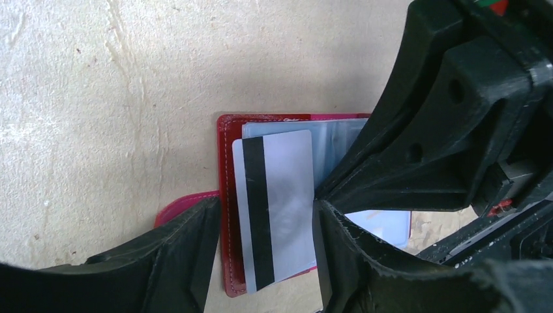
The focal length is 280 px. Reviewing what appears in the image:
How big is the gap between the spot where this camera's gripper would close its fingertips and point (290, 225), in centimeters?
2.8

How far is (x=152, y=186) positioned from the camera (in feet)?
0.452

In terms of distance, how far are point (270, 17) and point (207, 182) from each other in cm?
9.9

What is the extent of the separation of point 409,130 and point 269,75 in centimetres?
8.5

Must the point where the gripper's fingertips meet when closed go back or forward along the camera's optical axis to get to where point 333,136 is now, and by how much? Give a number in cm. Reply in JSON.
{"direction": "forward", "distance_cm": 3.2}

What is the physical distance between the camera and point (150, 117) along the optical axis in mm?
134

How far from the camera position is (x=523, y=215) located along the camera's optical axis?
1.173 feet

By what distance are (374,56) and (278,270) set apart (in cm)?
16.0

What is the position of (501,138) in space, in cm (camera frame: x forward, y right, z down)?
(9.6, 7.6, -0.7)

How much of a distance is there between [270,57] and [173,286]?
0.128 meters

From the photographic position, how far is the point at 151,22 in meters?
0.130

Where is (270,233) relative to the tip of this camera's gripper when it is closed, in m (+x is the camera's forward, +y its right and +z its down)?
(0.012, 0.002, 0.019)

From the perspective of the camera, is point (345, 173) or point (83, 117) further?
point (345, 173)

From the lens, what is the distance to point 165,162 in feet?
0.458

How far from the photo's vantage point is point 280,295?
183 mm

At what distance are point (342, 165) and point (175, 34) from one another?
0.108 metres

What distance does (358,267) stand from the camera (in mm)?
67

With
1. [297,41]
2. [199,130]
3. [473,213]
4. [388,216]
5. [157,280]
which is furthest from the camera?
[473,213]

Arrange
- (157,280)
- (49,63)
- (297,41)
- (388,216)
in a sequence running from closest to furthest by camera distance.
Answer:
(157,280) → (49,63) → (297,41) → (388,216)

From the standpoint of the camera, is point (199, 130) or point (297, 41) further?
point (297, 41)

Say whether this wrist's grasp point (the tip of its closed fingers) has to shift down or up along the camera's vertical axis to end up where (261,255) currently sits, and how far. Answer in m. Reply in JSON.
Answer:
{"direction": "down", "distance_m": 0.030}

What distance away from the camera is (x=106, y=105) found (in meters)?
0.125

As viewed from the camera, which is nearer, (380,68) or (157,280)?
(157,280)

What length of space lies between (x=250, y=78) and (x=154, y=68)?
0.050 m

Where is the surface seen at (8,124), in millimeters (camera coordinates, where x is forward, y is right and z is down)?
(109, -107, -14)

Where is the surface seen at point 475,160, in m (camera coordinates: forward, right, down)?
(0.112, 0.079, 0.000)

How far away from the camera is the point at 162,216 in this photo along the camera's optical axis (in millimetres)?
141
